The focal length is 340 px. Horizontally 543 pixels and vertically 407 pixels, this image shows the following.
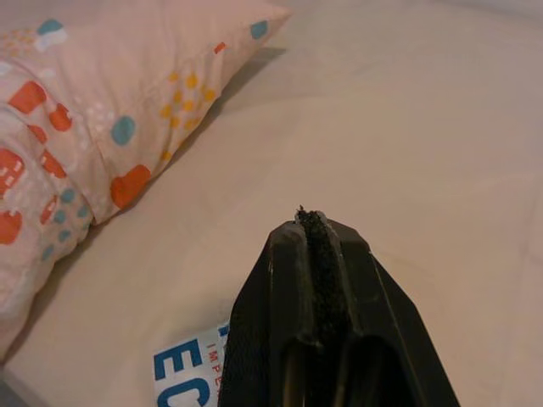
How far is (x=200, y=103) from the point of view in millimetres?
315

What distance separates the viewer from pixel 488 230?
279 millimetres

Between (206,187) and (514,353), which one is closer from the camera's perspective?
(514,353)

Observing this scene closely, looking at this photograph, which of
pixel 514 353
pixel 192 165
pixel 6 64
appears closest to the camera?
pixel 514 353

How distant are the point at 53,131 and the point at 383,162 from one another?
280mm

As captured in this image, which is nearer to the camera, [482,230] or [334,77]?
[482,230]

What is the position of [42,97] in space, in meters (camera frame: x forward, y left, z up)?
(0.253, 0.172, 0.075)

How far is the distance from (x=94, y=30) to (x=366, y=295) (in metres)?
0.33

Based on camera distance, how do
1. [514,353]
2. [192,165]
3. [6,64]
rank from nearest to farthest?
[514,353], [6,64], [192,165]

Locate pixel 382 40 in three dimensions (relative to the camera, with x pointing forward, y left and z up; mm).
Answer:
(449, -143, 207)

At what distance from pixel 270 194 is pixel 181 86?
0.12 metres

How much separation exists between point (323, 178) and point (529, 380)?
20.6cm

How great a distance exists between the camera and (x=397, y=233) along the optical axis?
11.23 inches

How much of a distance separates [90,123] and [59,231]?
0.275ft

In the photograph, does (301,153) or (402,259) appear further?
(301,153)

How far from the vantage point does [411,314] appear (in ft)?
0.22

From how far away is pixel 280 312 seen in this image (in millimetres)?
64

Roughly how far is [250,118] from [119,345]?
0.25m

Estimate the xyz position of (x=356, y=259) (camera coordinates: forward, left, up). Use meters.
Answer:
(0.073, -0.018, -0.013)

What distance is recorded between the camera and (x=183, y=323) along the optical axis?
0.26 metres

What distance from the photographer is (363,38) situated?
452mm

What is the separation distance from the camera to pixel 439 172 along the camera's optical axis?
0.32 meters

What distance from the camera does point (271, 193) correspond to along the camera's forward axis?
320 mm
